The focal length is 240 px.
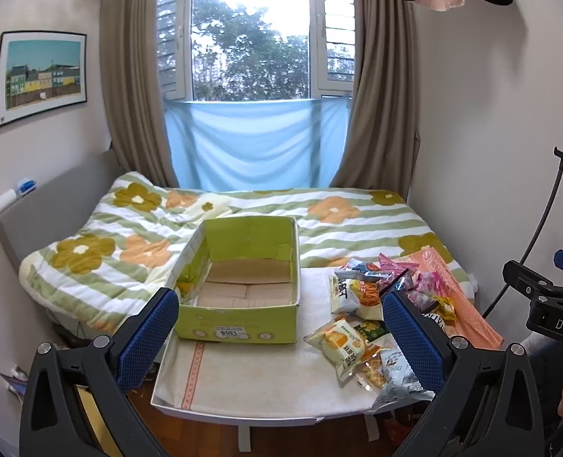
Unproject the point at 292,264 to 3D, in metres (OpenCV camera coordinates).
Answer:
(0.029, 0.098, 0.649)

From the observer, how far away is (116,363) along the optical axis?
6.1cm

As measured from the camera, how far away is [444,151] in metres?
1.129

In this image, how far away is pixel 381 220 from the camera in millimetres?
1274

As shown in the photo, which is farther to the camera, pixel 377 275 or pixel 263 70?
pixel 263 70

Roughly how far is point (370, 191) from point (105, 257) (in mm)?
1651

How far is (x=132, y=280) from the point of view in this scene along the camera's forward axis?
0.868 m

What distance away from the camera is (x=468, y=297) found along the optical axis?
0.702 m

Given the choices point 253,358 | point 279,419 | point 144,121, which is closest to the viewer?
point 279,419

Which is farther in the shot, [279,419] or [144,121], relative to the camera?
[144,121]

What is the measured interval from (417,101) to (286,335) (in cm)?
167.3

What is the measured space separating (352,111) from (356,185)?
1.831 ft

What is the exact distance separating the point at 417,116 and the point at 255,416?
5.934ft

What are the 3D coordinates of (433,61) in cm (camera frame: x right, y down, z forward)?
(94.5, -103.3, 100.0)

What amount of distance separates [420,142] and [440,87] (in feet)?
1.460

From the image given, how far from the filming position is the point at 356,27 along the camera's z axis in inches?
44.47

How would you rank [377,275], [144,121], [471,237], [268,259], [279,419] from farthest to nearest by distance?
[144,121] → [471,237] → [268,259] → [377,275] → [279,419]

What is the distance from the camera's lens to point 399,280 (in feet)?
1.665

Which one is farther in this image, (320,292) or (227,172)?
(227,172)

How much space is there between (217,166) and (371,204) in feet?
3.589

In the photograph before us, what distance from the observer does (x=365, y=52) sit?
1224 mm

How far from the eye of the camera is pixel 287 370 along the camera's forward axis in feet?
1.342

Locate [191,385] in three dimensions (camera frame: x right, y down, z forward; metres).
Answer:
(-0.172, 0.304, 0.370)
